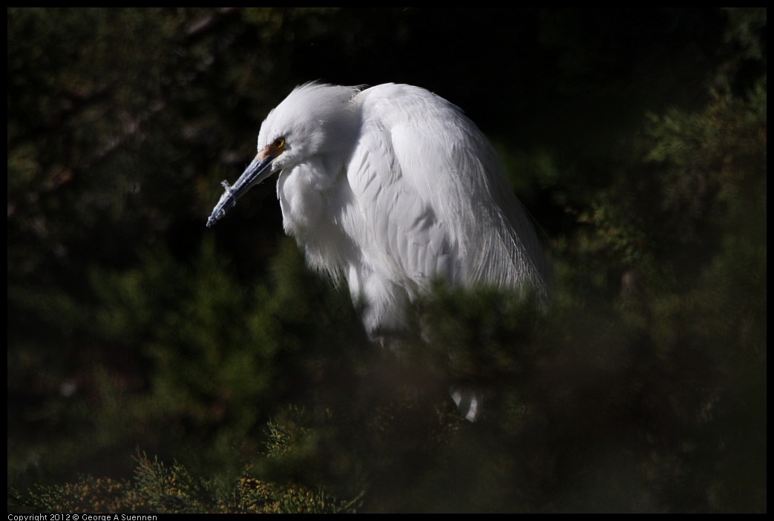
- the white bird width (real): 18.7cm
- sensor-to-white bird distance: 78.3cm
